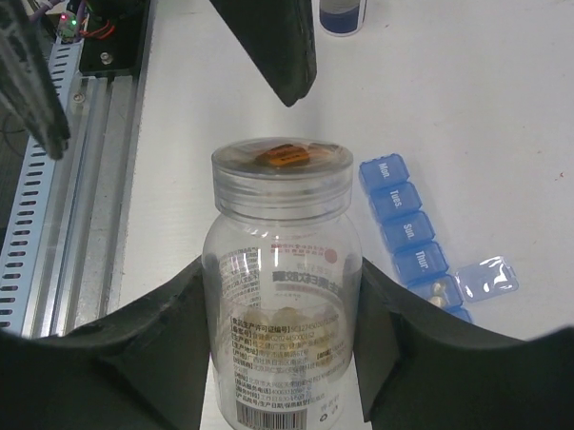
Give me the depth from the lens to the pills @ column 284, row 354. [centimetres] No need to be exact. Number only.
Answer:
10
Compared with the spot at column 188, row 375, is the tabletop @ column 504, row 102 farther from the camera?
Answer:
Yep
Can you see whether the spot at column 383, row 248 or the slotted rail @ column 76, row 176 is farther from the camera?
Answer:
slotted rail @ column 76, row 176
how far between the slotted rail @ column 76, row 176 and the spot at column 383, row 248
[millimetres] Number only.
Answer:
314
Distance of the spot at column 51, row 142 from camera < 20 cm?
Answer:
Yep
